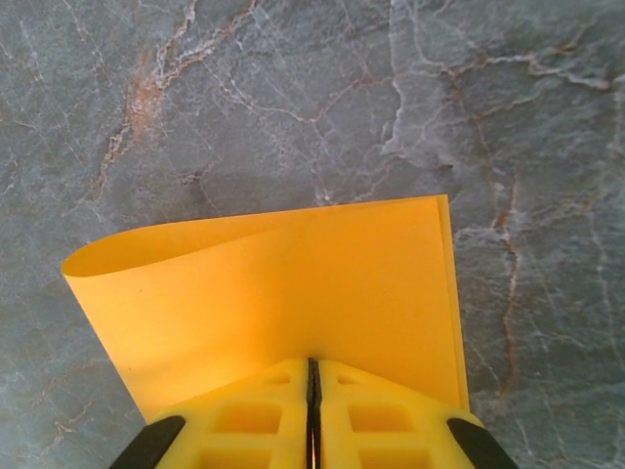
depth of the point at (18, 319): 15.2 cm
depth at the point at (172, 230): 9.4 cm
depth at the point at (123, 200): 10.5 cm
